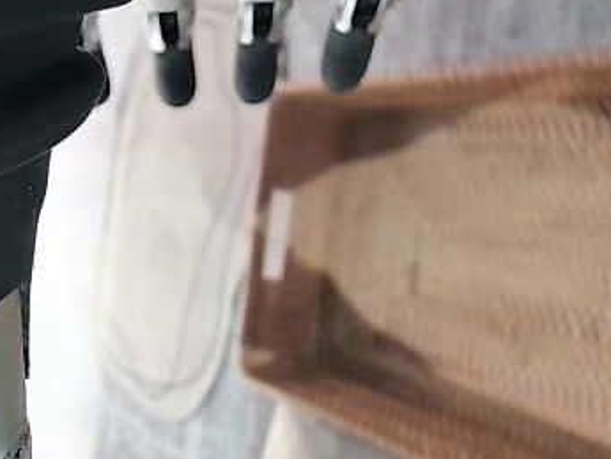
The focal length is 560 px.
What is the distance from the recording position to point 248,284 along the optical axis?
519 millimetres

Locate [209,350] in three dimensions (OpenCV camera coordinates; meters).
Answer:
(-0.153, 0.196, 0.893)

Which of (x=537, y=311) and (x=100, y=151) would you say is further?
(x=100, y=151)

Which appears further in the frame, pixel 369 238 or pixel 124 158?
pixel 124 158

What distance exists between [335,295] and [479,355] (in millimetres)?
138

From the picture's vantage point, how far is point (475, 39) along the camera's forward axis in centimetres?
66.1

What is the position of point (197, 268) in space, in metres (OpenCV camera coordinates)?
(-0.180, 0.065, 0.925)

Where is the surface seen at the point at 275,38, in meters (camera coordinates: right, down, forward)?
(-0.009, -0.055, 0.162)

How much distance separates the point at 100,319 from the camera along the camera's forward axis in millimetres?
1122

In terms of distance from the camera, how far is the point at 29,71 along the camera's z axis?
0.183 feet

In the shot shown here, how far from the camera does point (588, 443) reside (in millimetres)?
441

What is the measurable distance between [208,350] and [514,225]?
1.800ft

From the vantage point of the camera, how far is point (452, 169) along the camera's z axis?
0.53 metres

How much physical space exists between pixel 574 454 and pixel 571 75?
0.850 feet

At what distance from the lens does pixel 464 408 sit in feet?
1.61

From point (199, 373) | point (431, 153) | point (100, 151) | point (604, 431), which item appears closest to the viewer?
point (604, 431)

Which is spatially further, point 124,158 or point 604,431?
point 124,158

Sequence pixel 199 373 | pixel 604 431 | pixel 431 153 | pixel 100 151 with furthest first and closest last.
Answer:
1. pixel 100 151
2. pixel 199 373
3. pixel 431 153
4. pixel 604 431

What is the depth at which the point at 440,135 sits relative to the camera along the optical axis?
0.54m

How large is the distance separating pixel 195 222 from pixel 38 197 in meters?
0.89

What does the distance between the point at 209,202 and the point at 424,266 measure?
0.46 meters

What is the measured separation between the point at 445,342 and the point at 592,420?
0.11 metres

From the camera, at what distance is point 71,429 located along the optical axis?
1.17 metres
